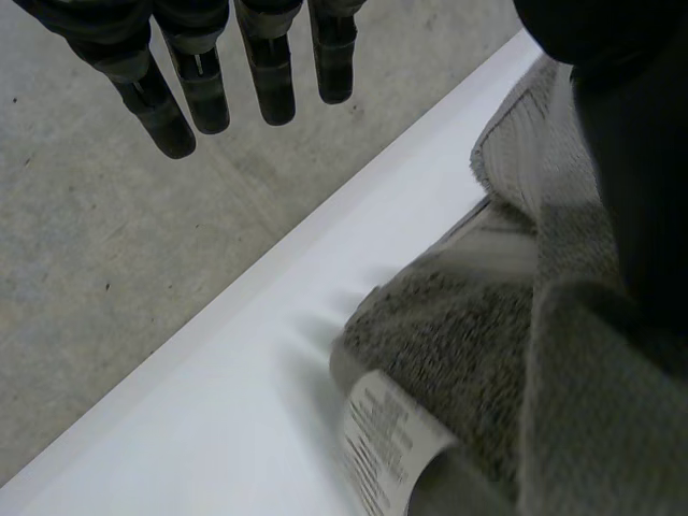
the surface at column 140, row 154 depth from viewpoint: 20 in
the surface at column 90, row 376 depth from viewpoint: 20 in
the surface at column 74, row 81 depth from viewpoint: 19 in
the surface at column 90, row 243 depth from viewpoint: 20 in
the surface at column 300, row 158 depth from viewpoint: 24 in
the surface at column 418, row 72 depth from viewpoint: 27 in
